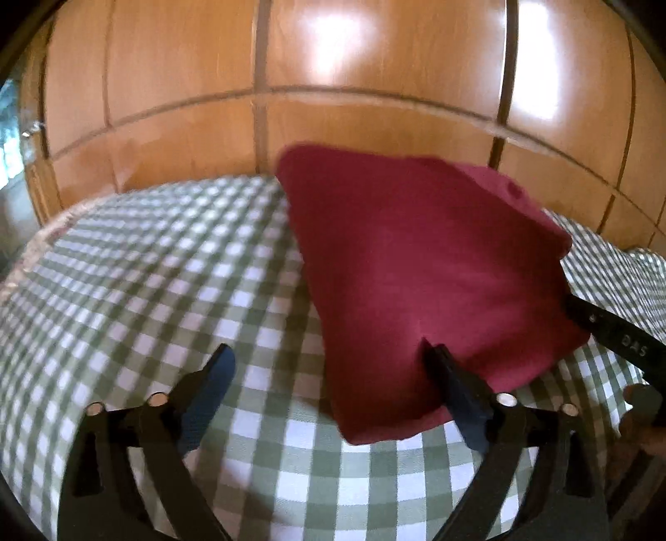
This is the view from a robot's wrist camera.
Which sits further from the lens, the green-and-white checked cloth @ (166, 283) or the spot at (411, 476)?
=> The green-and-white checked cloth @ (166, 283)
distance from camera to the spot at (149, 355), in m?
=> 0.141 m
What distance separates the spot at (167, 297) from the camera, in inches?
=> 7.2 in
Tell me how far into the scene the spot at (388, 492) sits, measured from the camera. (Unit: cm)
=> 9.4 cm
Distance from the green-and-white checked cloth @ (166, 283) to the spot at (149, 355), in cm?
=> 7.6 cm
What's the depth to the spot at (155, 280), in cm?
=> 19.6 cm
